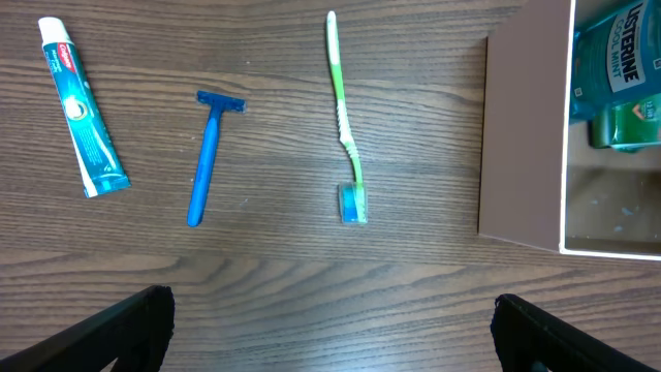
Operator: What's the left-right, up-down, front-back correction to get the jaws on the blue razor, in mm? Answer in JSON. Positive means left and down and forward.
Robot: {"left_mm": 90, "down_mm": -12, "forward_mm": 210}
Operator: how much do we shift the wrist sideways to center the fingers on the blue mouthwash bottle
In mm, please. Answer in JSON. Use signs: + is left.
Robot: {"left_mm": -202}
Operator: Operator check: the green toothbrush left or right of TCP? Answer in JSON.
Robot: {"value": "right"}
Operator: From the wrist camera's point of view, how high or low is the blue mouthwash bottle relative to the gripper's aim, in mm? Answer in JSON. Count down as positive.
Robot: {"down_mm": -44}
